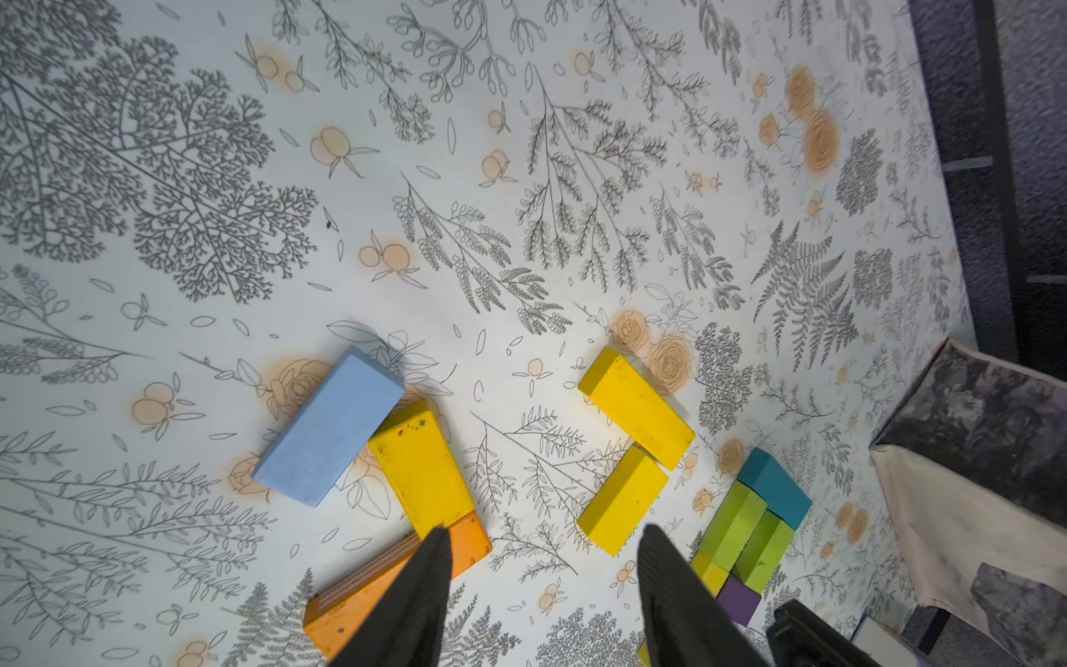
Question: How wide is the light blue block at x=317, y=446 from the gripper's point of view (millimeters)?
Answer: 29 millimeters.

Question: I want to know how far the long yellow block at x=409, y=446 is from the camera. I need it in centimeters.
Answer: 17.4 centimeters.

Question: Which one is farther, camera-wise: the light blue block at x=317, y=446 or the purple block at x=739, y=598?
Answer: The purple block.

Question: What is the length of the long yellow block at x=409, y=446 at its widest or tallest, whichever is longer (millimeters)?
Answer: 62 millimeters.

